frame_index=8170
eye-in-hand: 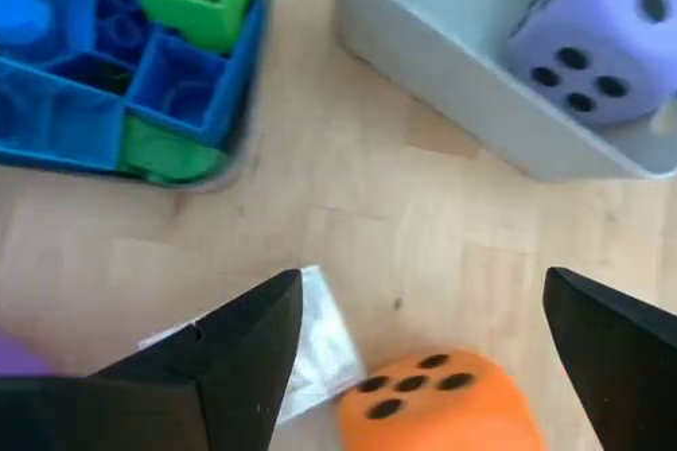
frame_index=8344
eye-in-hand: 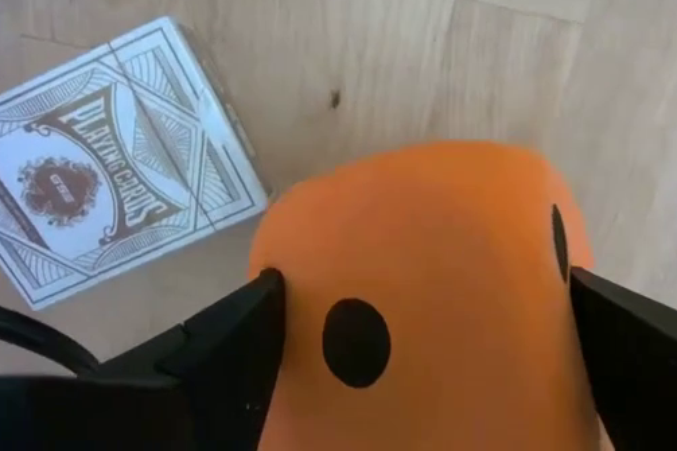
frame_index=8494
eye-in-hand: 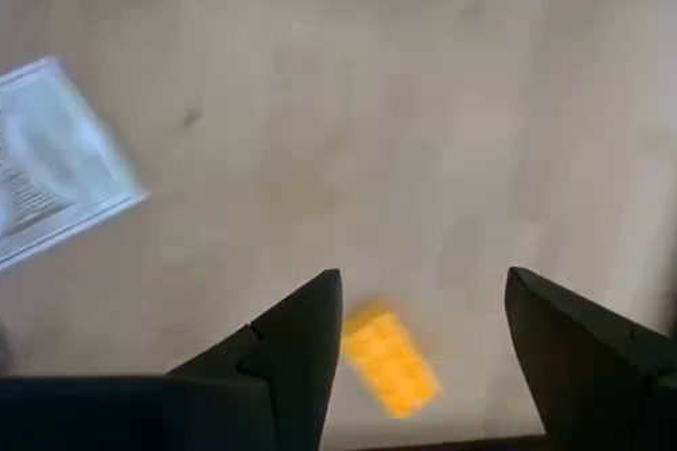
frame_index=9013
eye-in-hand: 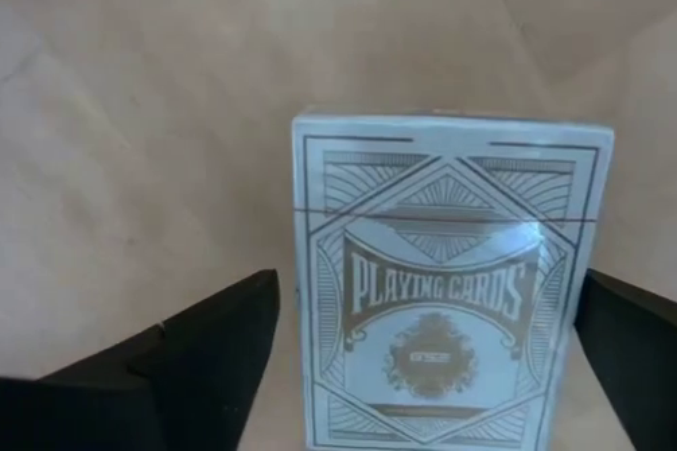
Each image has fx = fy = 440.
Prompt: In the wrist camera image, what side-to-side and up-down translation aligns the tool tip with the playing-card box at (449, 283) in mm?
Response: 3 mm to the right; 11 mm up

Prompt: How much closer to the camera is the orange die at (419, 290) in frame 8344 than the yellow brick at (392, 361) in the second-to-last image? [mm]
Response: 155 mm

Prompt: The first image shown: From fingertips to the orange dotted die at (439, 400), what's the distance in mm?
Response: 94 mm

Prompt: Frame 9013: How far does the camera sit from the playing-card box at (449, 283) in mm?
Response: 89 mm

